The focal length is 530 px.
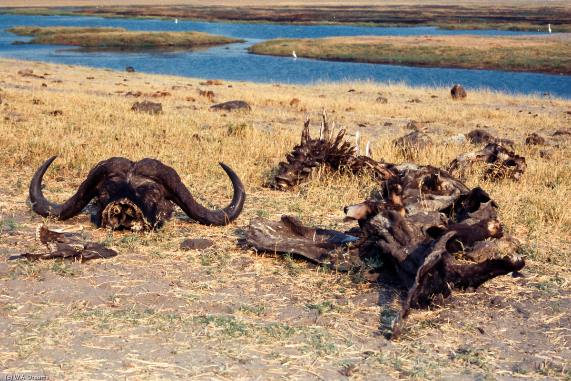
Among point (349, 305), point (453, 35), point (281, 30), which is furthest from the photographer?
point (281, 30)

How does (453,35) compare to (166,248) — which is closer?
(166,248)

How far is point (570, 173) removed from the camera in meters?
7.81

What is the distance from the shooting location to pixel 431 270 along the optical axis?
151 inches

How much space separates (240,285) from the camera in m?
4.16

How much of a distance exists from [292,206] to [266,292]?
2163 mm

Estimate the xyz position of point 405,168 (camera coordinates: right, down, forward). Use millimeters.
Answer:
(1546, -285, 6797)

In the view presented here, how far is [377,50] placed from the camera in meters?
44.7

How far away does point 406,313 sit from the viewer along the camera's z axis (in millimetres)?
3543

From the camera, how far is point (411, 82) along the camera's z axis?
29.7 metres

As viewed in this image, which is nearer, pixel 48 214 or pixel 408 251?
pixel 408 251

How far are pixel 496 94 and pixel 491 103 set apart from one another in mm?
3265

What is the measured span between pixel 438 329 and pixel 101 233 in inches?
129

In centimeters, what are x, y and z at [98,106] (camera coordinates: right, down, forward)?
(-442, -198, 1248)

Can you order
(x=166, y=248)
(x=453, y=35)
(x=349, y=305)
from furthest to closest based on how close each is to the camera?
1. (x=453, y=35)
2. (x=166, y=248)
3. (x=349, y=305)

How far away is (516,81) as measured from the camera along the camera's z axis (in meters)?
29.8

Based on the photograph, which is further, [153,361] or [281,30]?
[281,30]

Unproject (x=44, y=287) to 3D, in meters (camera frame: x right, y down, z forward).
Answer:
(-1.78, 0.72, 3.91)

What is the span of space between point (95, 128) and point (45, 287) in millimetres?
6311

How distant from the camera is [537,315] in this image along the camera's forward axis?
3764mm

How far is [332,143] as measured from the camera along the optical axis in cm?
738

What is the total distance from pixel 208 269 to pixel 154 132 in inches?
230

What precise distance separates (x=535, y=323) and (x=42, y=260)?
12.5 feet
